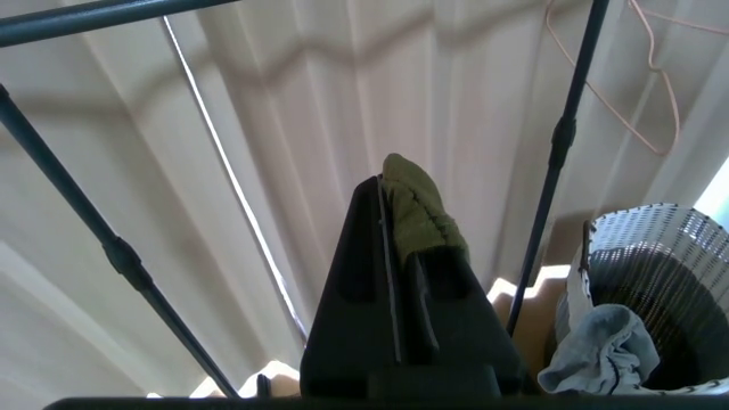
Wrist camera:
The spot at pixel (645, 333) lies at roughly 66.3 cm from the camera.
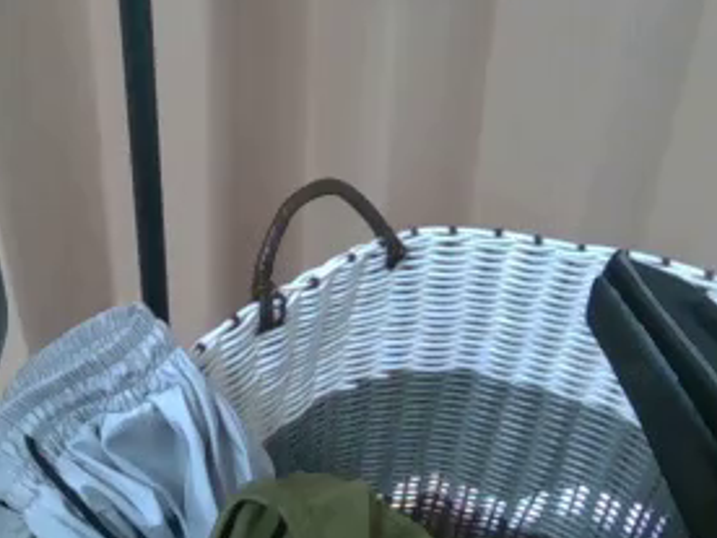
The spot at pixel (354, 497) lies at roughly 34.7 cm from the camera.
